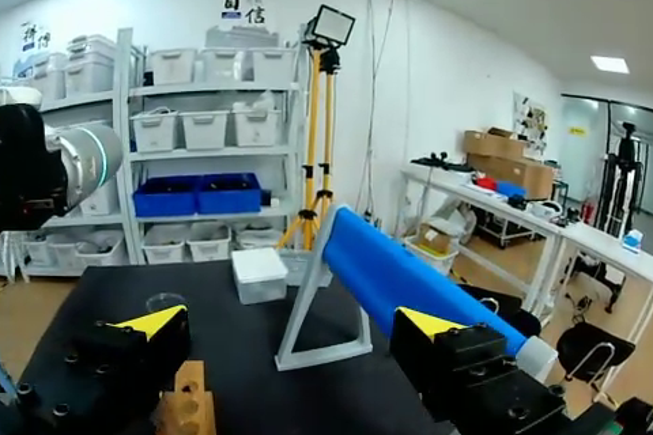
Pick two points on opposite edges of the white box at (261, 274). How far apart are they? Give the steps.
True size: about 11.1 cm
Endpoints: (234, 279), (286, 270)
Apparent size = sqrt((286 - 234)^2 + (279 - 270)^2) = 53 px
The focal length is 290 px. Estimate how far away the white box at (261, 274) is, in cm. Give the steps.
Distance = focal length * true size / apparent size = 290 * 11.1 / 53 = 60.7 cm
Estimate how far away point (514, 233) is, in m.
2.443
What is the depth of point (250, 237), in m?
2.056
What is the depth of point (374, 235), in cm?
26.6
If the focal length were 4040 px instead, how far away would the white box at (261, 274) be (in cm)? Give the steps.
Distance = focal length * true size / apparent size = 4040 * 11.1 / 53 = 846.1 cm
